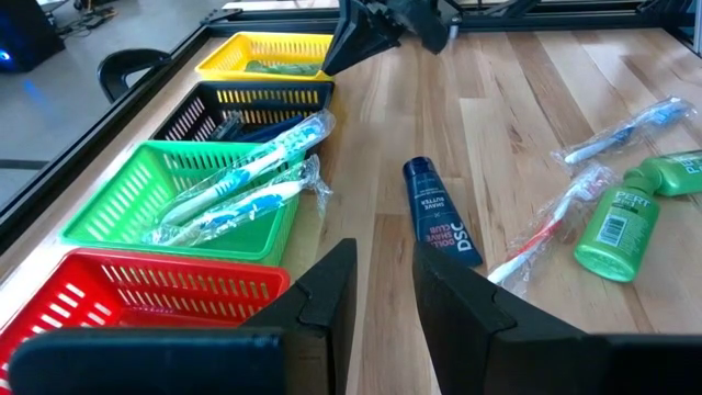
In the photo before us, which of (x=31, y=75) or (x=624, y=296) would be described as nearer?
(x=624, y=296)

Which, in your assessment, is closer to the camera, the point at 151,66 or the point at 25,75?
the point at 151,66

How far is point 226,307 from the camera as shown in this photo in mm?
231

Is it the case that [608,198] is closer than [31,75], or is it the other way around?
[608,198]

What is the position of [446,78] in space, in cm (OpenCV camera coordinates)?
(12.5, -16.3, 47.1)

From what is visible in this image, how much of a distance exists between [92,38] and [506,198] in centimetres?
405.1

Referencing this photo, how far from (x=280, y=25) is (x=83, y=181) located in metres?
0.398

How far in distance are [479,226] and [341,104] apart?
23.7cm

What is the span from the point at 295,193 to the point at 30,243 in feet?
0.856

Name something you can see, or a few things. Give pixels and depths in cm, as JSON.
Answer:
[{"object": "navy tube", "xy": [440, 209], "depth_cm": 28.5}, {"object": "red basket", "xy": [121, 302], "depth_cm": 24.9}]

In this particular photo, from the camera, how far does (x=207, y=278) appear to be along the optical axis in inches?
8.54

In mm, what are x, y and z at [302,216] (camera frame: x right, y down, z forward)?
(-45, 14, 314)

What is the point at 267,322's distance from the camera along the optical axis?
0.198 feet

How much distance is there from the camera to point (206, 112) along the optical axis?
0.394m

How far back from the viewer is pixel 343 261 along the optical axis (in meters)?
0.089

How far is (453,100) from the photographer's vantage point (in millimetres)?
431

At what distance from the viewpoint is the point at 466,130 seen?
0.387 metres

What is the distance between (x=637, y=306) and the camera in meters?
0.235
